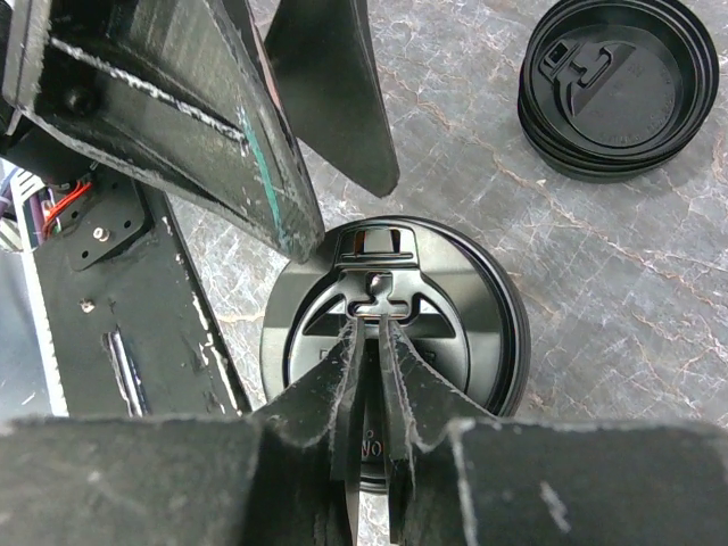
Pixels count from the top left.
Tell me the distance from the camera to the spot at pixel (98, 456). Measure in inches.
1.3 in
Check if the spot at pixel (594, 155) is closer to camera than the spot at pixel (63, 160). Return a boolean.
true
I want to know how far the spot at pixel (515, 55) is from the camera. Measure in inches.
12.1 in
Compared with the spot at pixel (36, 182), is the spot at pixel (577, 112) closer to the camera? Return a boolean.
true
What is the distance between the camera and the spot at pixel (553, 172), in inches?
10.8 in
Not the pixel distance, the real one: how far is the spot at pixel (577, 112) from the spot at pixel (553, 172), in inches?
1.5 in
